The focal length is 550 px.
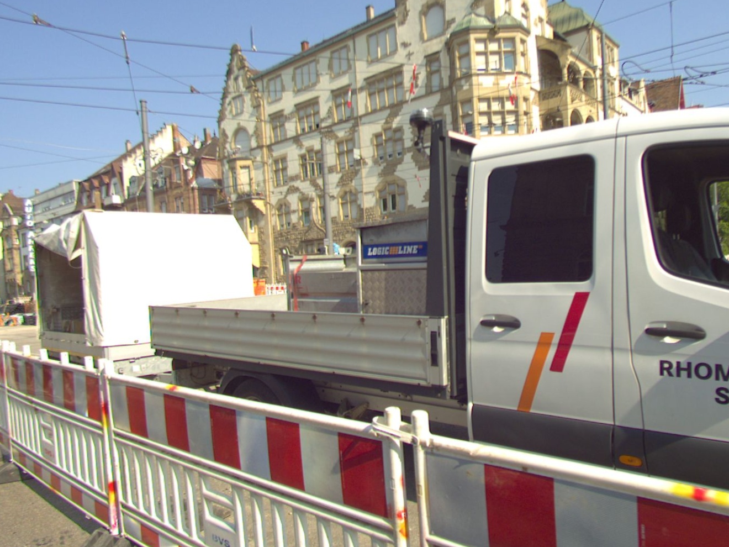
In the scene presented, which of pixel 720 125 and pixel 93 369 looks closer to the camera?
pixel 720 125

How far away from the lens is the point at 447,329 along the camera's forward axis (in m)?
3.16

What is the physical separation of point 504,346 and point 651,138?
4.07 ft

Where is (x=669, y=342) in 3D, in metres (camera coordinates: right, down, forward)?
(1.39, 0.30, 2.45)

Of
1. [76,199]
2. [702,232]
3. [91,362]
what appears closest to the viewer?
[702,232]

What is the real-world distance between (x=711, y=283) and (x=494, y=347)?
1114mm

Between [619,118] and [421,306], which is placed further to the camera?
[421,306]

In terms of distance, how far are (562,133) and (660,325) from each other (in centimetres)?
107

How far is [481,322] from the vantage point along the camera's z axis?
3.10 m

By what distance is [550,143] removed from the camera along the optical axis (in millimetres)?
2895

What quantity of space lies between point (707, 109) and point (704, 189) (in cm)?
41

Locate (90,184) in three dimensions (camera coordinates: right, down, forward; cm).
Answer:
(-3485, -1103, 7183)

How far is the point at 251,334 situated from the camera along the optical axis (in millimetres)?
4352

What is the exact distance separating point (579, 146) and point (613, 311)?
84 cm

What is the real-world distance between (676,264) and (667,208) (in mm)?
258

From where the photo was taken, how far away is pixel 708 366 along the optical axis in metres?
2.34

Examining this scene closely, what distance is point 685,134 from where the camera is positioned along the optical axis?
2484 millimetres

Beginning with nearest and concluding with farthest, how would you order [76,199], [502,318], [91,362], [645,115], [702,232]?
1. [702,232]
2. [645,115]
3. [502,318]
4. [91,362]
5. [76,199]

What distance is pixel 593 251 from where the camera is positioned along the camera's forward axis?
269cm

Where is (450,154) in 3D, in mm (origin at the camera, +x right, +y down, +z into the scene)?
(502, -664, 3187)

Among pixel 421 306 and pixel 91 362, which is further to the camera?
pixel 91 362

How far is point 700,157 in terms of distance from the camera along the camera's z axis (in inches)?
97.7

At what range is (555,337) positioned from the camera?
282 cm
